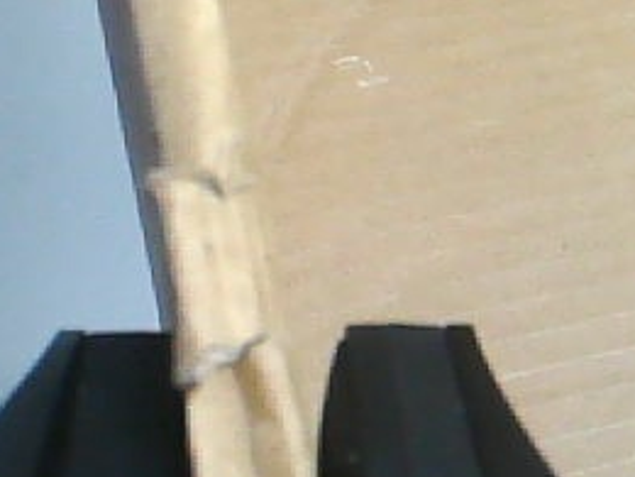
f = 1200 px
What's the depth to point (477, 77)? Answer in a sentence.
In this image, the depth of point (477, 77) is roughly 12.9 in.

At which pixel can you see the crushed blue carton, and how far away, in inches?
There isn't a crushed blue carton in this view.

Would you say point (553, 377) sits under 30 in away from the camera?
yes

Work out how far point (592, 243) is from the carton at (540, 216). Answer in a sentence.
The estimated distance from the carton at (540, 216) to point (592, 243) is 0.6 in.

